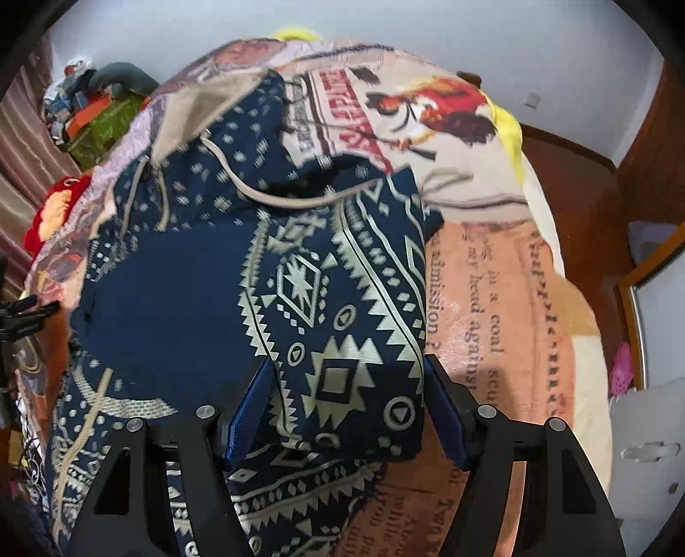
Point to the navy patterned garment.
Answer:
(180, 309)

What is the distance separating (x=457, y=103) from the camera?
0.242 meters

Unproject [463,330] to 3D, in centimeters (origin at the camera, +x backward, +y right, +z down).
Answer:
(-12.1, 5.9, 2.1)

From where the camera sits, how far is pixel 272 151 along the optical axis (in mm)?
183

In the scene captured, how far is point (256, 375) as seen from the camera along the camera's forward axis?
3.73 inches

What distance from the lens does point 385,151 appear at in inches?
8.79

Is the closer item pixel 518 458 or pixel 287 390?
pixel 518 458

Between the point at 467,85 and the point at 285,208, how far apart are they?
32.8cm

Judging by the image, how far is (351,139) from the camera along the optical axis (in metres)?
0.221

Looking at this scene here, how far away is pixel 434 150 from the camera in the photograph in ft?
0.719

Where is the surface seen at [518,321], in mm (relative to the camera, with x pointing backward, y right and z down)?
(-119, 93, 17)

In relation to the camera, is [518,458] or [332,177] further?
[332,177]

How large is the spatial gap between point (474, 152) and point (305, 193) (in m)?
0.173

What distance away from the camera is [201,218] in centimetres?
20.2

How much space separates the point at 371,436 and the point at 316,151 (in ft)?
0.698

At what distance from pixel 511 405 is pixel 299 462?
0.105 metres

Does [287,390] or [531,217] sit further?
[531,217]

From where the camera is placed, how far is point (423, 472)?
98 mm
